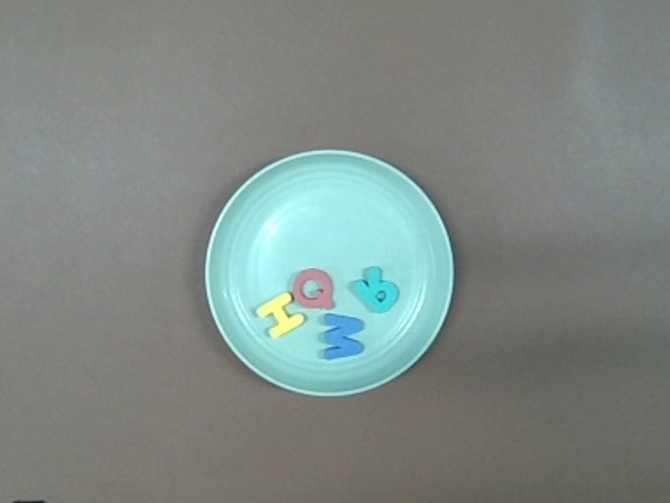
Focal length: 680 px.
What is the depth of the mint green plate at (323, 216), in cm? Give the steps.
Physical span ≈ 20.0 cm
Edges: (242, 361), (416, 186)
Apparent span = √((416 − 242)² + (361 − 186)²) = 247 px
Distance from the camera = focal length × physical span ÷ apparent span = 680 × 20.0 ÷ 247 = 55.1 cm
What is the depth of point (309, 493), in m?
0.595
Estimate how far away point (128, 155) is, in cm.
56.4
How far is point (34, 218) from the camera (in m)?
0.570
